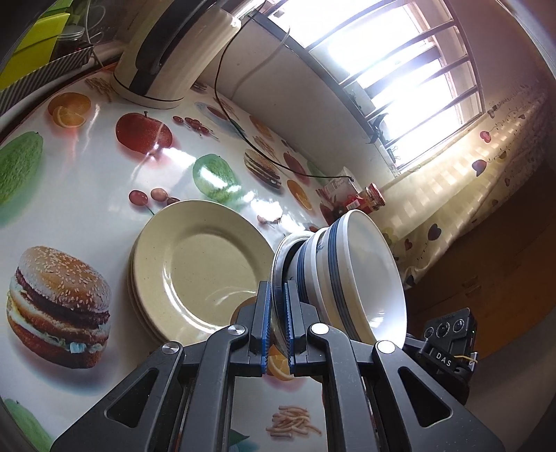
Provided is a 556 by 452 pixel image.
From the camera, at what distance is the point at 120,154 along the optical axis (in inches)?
6.86

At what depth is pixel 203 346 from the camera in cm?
7.3

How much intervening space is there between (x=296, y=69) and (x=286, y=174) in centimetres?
28.3

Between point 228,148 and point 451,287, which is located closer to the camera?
point 228,148

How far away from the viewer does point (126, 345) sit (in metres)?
0.112

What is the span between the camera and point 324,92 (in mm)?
468

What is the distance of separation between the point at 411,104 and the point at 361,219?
663mm

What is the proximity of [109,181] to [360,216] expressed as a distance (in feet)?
0.754

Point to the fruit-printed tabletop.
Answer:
(87, 181)

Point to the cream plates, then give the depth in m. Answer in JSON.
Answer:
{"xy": [195, 268], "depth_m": 0.170}

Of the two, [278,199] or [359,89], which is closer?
[278,199]

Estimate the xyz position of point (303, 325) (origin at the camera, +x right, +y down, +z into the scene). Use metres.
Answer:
(0.011, 0.038, 0.083)

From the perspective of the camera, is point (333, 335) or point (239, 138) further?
point (239, 138)

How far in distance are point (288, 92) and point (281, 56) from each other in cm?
10.4

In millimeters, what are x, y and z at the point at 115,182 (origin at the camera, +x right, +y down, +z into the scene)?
(-157, -50, 160)

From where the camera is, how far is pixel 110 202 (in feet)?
0.492

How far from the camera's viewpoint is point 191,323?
13.7 cm

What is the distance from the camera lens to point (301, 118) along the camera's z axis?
529mm

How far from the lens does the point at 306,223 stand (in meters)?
0.412

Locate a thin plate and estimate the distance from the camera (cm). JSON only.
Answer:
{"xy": [278, 264], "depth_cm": 13.7}
